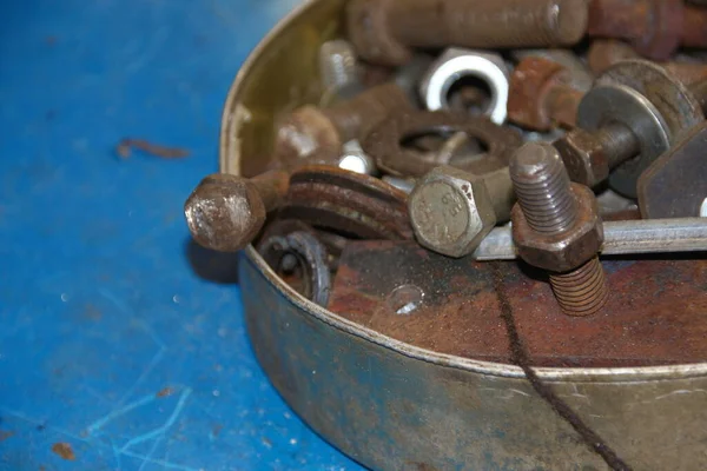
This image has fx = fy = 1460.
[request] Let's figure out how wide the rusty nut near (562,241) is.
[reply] Around 0.017 meters across.
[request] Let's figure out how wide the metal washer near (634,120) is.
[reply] Around 0.020 meters across.
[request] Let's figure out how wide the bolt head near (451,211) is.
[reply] Around 0.017 meters across.
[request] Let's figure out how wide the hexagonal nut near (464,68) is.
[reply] Around 0.017 meters across.
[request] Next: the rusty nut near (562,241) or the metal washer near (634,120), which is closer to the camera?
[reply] The rusty nut sits closer.
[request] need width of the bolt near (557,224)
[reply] It measures about 0.016 meters.
